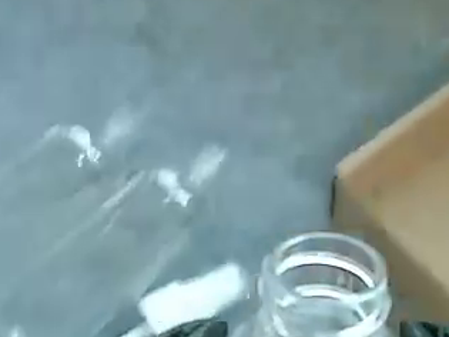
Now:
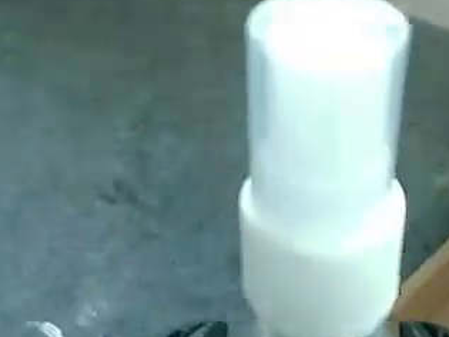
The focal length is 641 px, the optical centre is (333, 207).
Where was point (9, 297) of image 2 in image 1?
[43, 115]
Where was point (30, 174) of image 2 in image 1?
[59, 10]
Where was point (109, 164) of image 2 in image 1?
[135, 7]
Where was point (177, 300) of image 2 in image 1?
[201, 128]
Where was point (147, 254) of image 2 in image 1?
[172, 88]
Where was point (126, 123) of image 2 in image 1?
out of view
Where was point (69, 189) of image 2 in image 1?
[97, 26]
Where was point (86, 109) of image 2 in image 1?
out of view
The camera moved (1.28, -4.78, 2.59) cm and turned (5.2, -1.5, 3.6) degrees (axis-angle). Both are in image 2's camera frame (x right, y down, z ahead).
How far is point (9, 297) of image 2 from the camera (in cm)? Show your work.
In image 1: (43, 115)
Lens distortion: small
With the camera's turn undone = (43, 115) rotated by (-5.2, 1.5, -3.6) degrees = (62, 192)
Shift in y = 192 - 297 = -105 px
Pixels from centre = 192 - 207 = -15 px
Depth = (focal length × move down - pixels from centre × move ahead) / shift = (641 × (-4.78) - (-15) × 2.59) / (-105) = (-3063.98 - (-38.85)) / (-105) = -3025.13 / (-105) = 28.8 cm
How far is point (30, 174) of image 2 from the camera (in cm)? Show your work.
In image 1: (59, 10)
Lens distortion: small
With the camera's turn undone = (59, 10) rotated by (-5.2, 1.5, -3.6) degrees = (75, 90)
Shift in y = 90 - 174 = -84 px
Pixels from centre = 90 - 207 = -117 px
Depth = (focal length × move down - pixels from centre × move ahead) / shift = (641 × (-4.78) - (-117) × 2.59) / (-84) = (-3063.98 - (-303.03)) / (-84) = -2760.95 / (-84) = 32.9 cm
